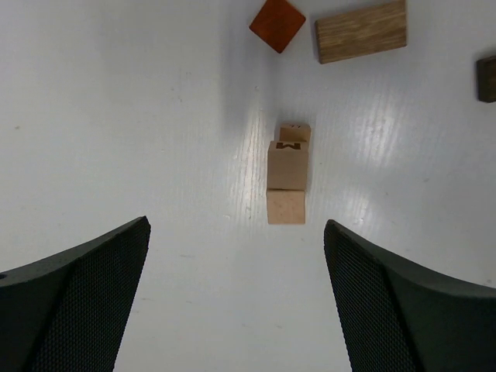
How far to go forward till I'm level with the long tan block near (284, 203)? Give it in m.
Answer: 0.063 m
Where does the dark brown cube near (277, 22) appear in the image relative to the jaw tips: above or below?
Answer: Above
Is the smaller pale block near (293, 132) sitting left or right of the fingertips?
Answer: Right
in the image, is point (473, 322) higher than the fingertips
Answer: No
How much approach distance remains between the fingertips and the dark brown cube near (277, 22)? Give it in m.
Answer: 0.150 m
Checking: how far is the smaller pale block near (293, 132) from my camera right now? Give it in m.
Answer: 0.247 m
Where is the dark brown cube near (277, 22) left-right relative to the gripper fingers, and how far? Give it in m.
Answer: Right: 0.026 m
